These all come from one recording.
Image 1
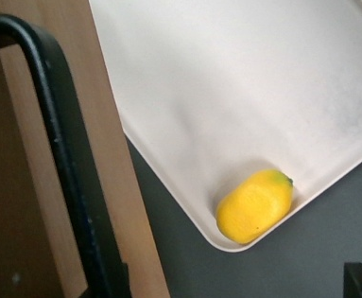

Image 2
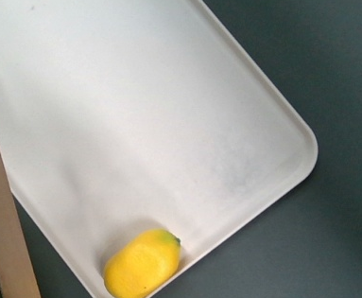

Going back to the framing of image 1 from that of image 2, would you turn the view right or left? left
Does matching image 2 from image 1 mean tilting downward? no
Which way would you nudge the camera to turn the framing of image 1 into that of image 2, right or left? right
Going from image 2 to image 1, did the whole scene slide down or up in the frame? up
